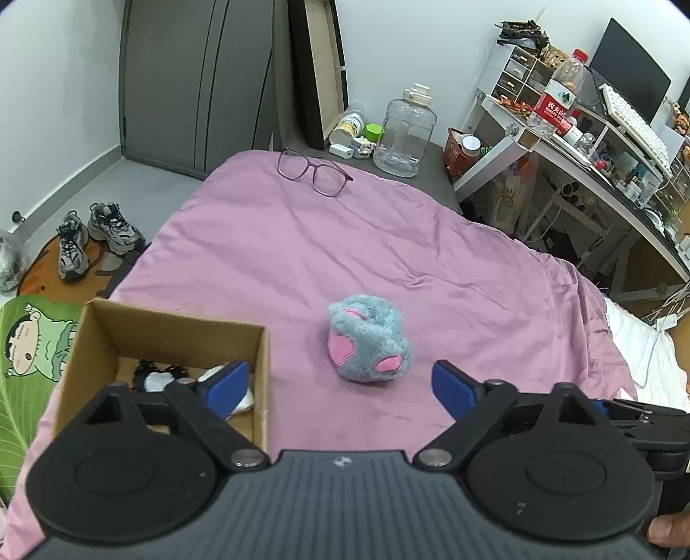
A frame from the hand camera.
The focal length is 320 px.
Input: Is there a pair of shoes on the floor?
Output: Yes, there is.
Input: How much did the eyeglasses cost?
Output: The photo can't show that.
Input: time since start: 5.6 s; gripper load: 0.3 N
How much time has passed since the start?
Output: 5.6 seconds have passed since the start.
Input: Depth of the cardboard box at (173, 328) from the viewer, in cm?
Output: It's roughly 22.9 cm from the lens.
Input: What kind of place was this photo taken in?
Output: It looks like a bedroom with a desk against the wall.
